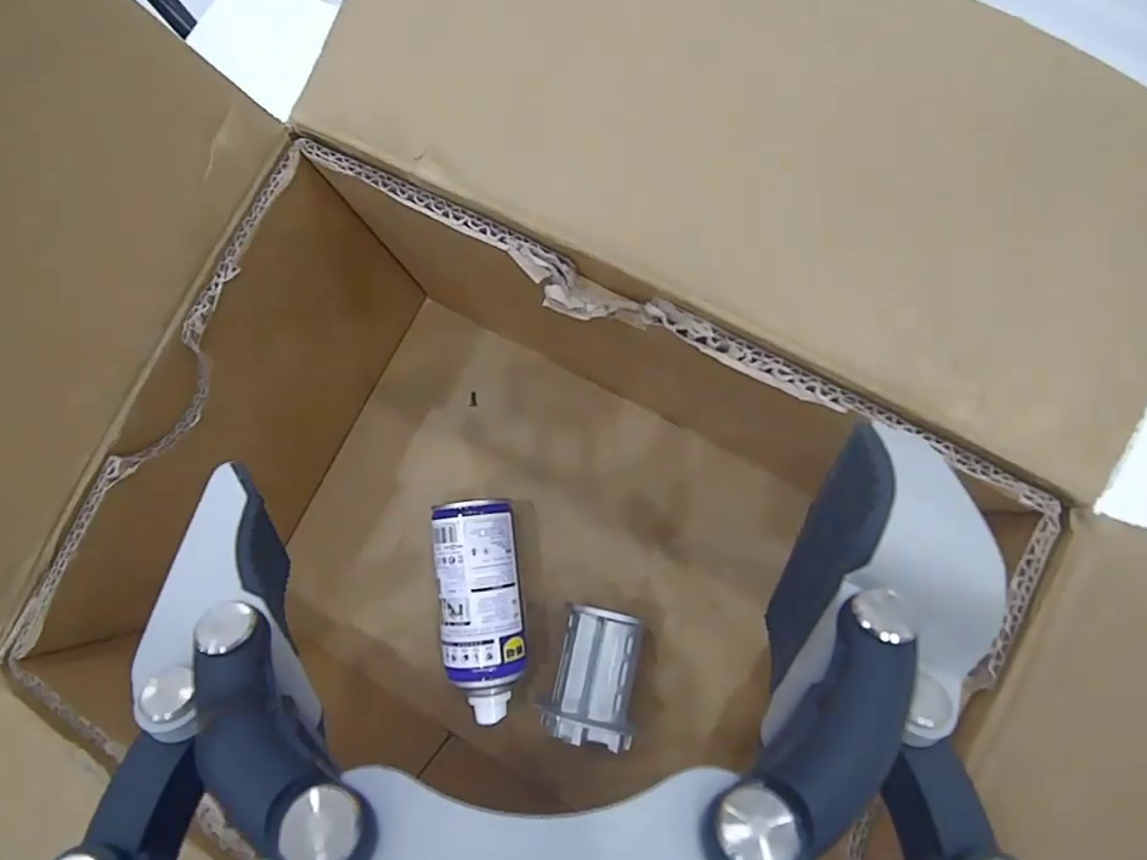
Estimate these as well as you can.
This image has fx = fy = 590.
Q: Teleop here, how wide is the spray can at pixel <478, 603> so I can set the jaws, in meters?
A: About 0.044 meters.
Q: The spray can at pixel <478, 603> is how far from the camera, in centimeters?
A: About 30.1 centimeters.
